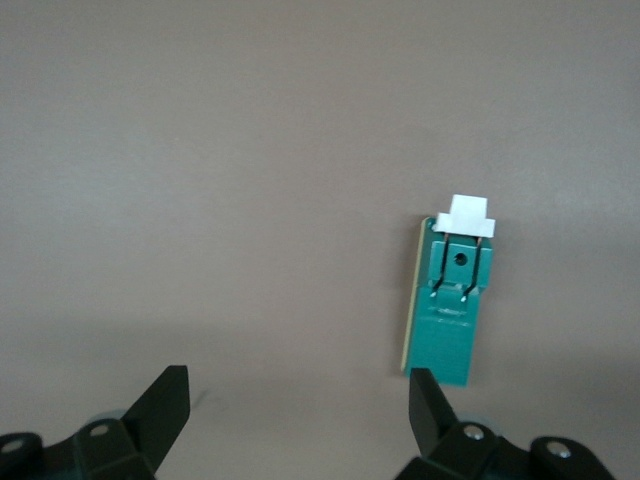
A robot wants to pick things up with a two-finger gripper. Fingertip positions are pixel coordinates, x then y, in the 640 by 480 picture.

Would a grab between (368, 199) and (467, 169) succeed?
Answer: No

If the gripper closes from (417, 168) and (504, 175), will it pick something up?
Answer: No

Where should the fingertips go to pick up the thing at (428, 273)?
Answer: [[401, 283], [488, 296]]

